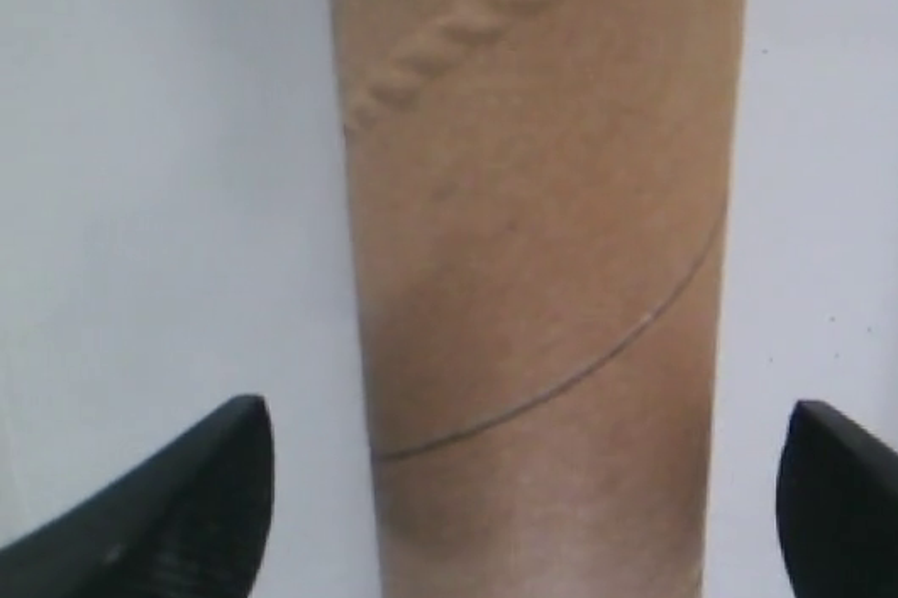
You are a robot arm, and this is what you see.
- How far the fingers are from the cardboard tube in m? Use a full sentence.
- The gap between the jaw tips and the cardboard tube is about 0.067 m.
